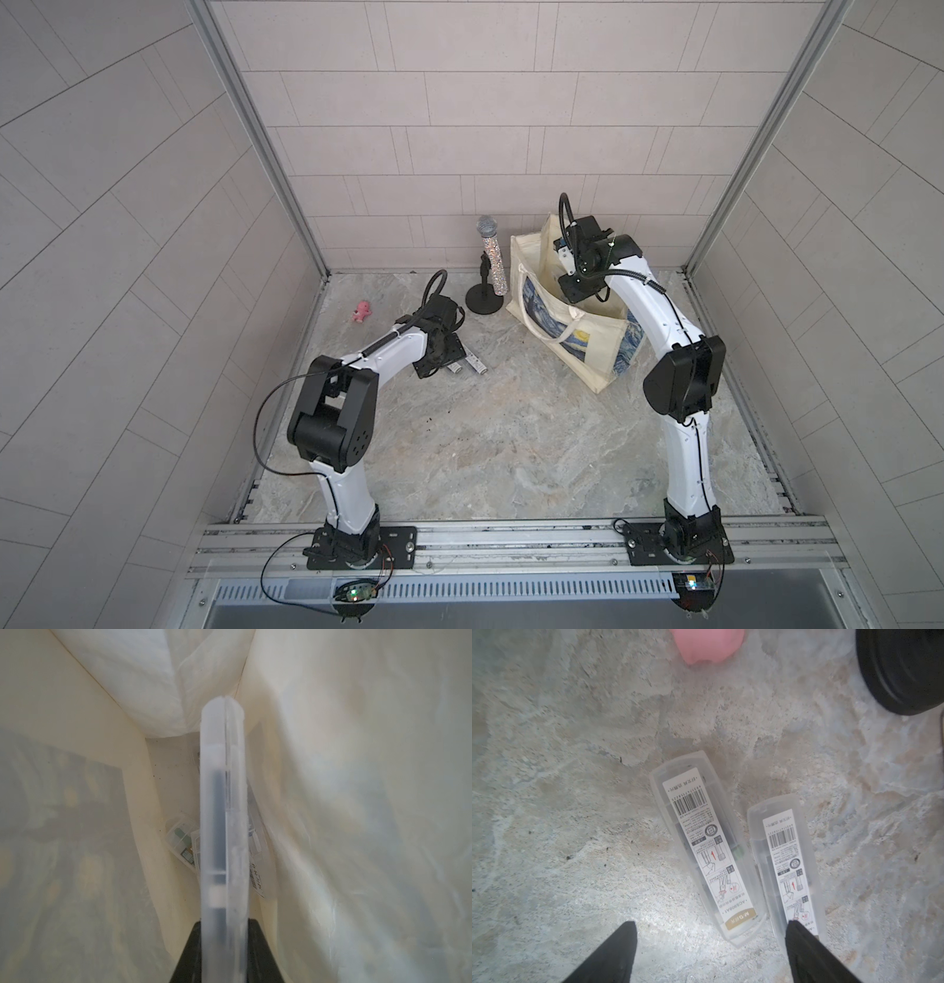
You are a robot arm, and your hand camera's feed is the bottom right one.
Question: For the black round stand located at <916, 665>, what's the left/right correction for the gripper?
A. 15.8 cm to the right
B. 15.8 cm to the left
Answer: A

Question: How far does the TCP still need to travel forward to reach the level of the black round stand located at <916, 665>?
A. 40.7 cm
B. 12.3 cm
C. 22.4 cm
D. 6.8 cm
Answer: B

